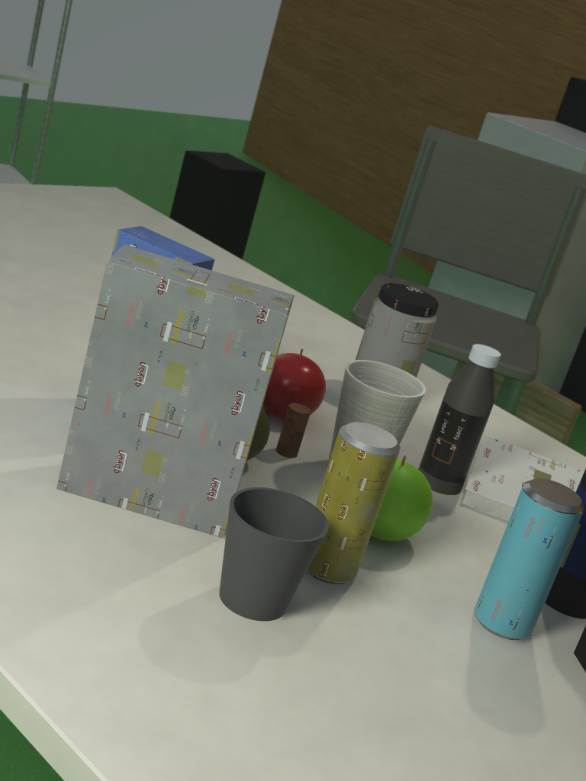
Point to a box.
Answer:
[172,389]

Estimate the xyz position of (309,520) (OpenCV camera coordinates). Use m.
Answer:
(0.013, 0.105, 0.935)

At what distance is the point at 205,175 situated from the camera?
391.0 centimetres

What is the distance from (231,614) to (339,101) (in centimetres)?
487.1

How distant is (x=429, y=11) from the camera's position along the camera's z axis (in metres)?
5.005

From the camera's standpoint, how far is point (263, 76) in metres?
6.058

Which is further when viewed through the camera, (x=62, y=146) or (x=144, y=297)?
(x=62, y=146)

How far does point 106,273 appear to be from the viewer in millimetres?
938

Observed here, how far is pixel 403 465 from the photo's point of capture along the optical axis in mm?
1077

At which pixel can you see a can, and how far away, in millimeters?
[528,558], 957 millimeters

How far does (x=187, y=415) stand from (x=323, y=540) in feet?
0.513

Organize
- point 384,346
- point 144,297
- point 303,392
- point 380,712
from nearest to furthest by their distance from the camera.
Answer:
1. point 380,712
2. point 144,297
3. point 303,392
4. point 384,346

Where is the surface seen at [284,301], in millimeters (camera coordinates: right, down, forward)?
(-7, -74, 964)

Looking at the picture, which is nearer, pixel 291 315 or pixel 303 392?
pixel 303 392

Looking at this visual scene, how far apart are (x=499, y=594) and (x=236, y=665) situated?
251 mm

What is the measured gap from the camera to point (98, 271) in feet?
5.154

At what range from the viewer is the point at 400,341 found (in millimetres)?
1354

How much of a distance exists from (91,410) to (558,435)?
2493 millimetres

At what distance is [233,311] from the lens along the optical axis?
3.079ft
